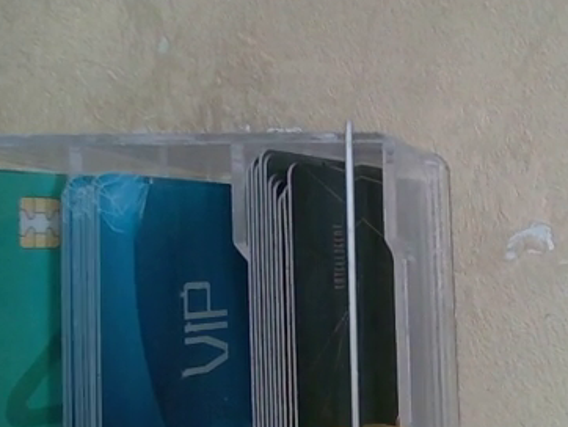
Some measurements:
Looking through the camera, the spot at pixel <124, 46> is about 19.4cm away.
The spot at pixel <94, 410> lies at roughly 12.4cm from the camera.
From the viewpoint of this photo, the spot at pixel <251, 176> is 13.3cm away.
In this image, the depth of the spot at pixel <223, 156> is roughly 13.5cm.
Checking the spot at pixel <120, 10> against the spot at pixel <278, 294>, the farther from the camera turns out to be the spot at pixel <120, 10>.
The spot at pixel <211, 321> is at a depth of 14.0cm.
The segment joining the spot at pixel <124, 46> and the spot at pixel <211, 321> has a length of 9.8cm.
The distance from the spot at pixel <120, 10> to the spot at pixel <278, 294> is 11.5cm.
